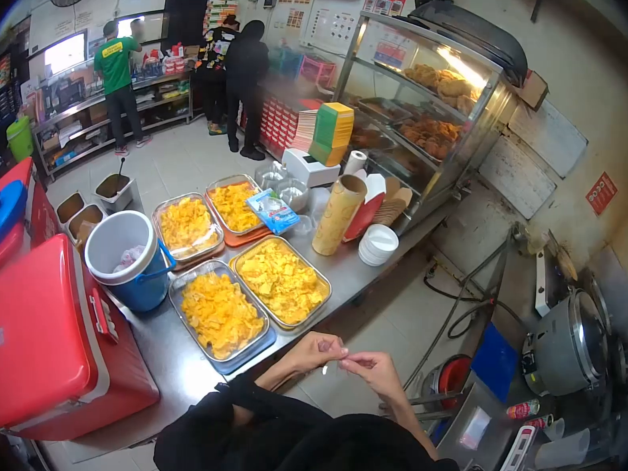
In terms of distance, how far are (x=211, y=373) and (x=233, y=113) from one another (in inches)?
92.40

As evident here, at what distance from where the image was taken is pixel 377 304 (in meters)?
1.638

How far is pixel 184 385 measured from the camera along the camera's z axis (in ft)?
1.654

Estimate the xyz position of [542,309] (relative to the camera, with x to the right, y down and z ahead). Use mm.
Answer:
(1328, 428, 917)

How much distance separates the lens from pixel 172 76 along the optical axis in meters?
1.971

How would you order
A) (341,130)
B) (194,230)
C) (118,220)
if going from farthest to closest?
(341,130) > (194,230) > (118,220)

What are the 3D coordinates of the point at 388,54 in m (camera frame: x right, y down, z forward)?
(0.587, -1.458, 1.525)

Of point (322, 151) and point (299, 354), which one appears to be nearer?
point (299, 354)

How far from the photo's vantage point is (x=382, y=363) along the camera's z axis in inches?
14.23

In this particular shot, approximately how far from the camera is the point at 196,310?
608mm

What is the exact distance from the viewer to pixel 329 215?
2.475 feet

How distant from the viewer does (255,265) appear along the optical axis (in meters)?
0.756

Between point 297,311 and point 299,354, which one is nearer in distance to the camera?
point 299,354

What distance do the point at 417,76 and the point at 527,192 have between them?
133.1cm

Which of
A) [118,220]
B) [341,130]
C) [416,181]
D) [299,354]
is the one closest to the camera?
[299,354]

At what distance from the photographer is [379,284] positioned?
1686mm

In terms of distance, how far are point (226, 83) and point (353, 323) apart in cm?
238.6

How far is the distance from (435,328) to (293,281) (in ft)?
4.520

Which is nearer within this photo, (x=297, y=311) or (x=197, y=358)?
(x=197, y=358)

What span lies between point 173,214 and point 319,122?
0.656m

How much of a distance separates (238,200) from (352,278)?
1.726 feet

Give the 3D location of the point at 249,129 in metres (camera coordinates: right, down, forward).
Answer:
(-0.674, -1.096, 2.333)

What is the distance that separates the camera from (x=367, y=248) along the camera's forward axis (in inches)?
35.61
